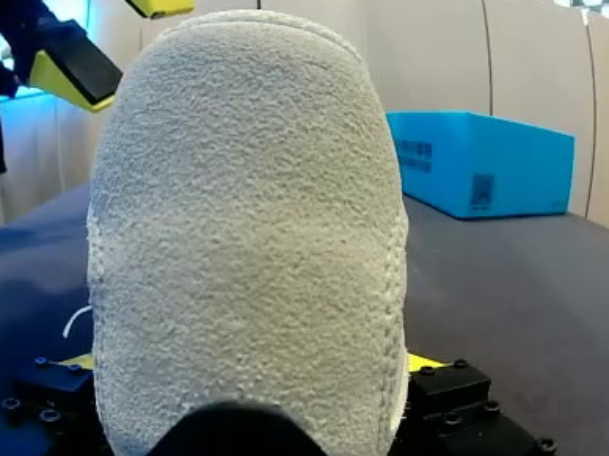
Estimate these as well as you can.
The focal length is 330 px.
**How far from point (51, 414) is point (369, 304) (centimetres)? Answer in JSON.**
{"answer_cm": 7.9}

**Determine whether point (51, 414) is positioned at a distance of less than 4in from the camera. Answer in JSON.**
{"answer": true}

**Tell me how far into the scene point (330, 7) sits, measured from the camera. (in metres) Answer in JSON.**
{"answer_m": 1.541}

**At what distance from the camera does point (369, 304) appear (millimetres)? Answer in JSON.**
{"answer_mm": 65}

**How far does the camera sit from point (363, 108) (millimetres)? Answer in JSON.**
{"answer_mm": 71}

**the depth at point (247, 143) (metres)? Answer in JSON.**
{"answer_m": 0.062}

